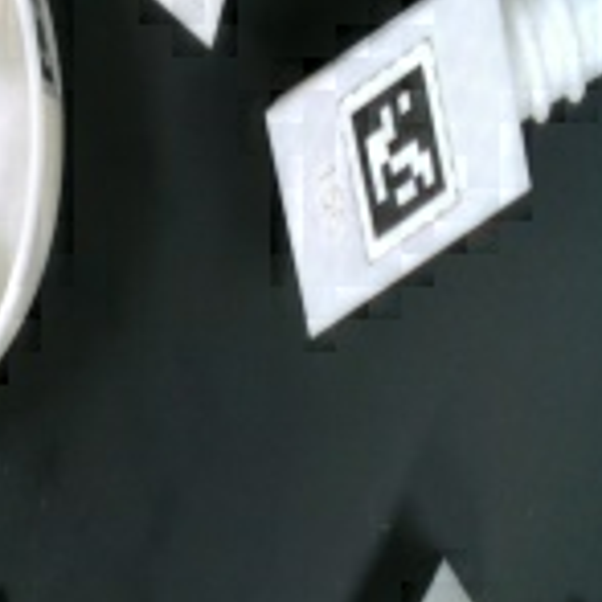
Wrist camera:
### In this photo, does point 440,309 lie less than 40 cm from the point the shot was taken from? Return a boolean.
true

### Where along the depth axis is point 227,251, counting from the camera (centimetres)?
around 20 cm

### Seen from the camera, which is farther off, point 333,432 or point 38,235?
point 333,432

